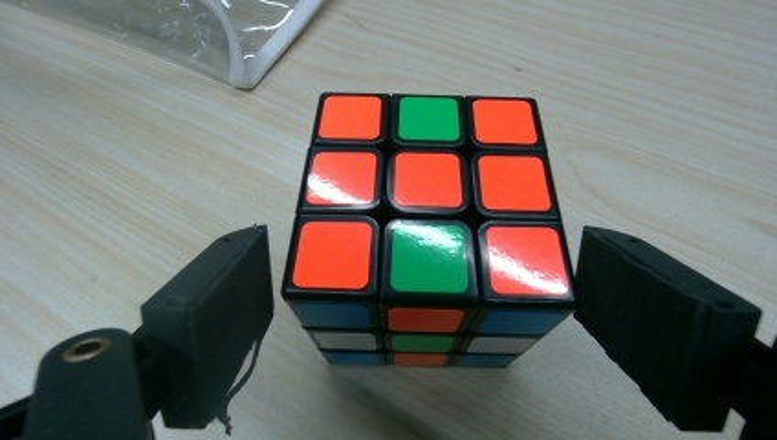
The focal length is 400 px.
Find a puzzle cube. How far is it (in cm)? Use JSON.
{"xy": [427, 279], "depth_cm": 7.6}
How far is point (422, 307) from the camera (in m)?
0.075
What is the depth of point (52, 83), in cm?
19.2
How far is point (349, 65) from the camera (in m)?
0.196
